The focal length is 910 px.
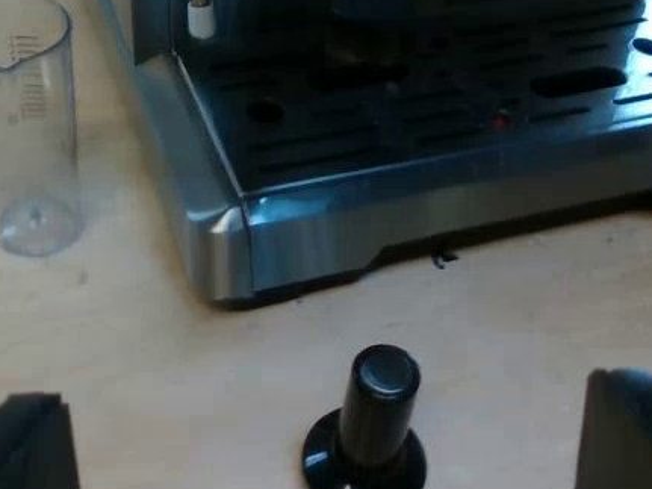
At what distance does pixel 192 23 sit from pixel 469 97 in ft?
0.460

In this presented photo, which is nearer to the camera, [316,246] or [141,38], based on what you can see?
[316,246]

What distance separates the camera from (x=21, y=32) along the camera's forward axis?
38.5cm

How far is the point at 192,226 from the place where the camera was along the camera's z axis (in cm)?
38.8

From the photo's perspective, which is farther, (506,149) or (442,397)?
(506,149)

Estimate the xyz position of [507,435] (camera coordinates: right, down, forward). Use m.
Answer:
(0.076, 0.080, 0.389)

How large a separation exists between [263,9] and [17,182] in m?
0.147

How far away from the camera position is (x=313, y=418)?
15.10 inches

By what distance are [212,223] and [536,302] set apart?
0.164 m

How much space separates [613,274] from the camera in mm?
462

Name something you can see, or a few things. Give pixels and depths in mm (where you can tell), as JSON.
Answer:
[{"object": "clear measuring glass", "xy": [14, 123]}, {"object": "black knob", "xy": [368, 441], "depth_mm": 331}, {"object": "espresso machine", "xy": [407, 24]}, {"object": "slotted drip tray", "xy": [468, 106], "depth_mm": 452}]

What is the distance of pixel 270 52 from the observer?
0.463 metres

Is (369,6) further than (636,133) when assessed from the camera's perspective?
No

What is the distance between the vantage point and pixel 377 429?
12.76 inches

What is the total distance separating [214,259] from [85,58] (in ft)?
0.696

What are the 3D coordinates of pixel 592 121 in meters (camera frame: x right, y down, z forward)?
(0.129, -0.060, 0.452)

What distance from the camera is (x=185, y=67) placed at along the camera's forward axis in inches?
17.70

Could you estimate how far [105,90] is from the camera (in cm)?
52.1
